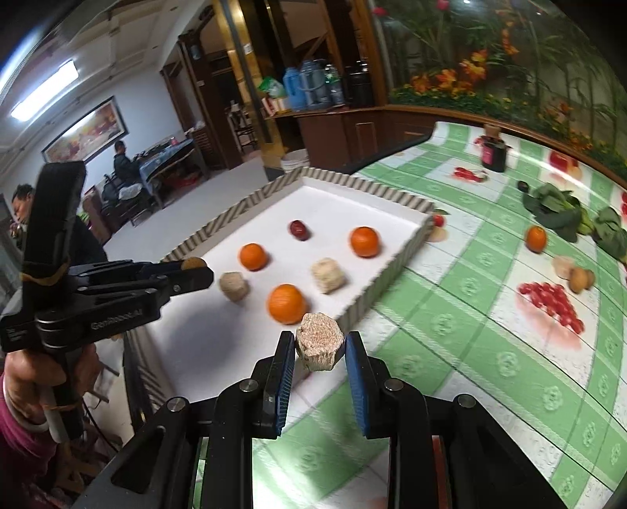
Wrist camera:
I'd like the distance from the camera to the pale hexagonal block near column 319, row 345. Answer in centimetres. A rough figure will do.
approximately 11 centimetres
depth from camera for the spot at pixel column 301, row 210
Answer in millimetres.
approximately 333 millimetres
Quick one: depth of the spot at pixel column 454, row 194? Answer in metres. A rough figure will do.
approximately 0.31 metres
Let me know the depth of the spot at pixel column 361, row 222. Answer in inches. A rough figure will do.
approximately 11 inches
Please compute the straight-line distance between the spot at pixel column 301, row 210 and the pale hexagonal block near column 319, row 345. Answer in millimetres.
approximately 256 millimetres
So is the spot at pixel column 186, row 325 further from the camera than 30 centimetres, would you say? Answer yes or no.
no
